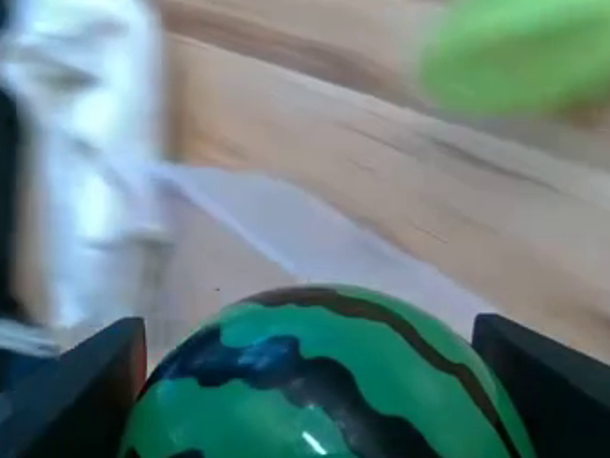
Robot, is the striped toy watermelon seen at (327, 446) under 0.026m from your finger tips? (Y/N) N
